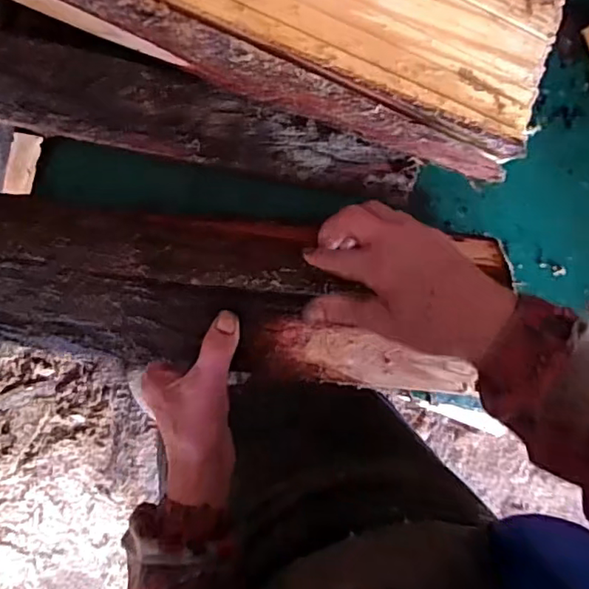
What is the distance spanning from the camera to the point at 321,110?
1.509 ft

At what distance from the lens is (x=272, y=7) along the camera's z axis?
411 millimetres

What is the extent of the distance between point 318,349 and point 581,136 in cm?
34.3

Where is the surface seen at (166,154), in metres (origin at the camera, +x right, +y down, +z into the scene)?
(-0.111, -0.122, 0.463)

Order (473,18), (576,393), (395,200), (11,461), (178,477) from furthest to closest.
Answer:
(11,461) → (395,200) → (473,18) → (178,477) → (576,393)

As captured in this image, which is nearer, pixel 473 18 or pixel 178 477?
pixel 178 477

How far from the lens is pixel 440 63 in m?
0.46

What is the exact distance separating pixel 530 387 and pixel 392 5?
296mm

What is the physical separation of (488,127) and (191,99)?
243 millimetres

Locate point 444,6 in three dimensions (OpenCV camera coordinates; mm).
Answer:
(117, -234, 459)

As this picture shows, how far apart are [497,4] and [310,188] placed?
0.21 m

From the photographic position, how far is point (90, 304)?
0.43m

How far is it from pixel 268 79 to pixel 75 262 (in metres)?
0.21

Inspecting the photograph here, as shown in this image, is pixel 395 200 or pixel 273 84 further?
pixel 395 200

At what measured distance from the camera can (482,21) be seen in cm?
47.0

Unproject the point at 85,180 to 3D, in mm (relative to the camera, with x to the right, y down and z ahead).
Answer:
(-202, -110, 509)

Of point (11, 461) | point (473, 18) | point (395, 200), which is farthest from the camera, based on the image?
point (11, 461)

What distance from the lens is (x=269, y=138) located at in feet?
1.59

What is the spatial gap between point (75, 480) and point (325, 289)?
1063mm

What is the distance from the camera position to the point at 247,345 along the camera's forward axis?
0.46m

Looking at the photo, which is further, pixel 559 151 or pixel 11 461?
pixel 11 461

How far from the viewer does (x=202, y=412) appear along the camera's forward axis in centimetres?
43.0

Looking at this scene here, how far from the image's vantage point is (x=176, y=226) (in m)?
0.44
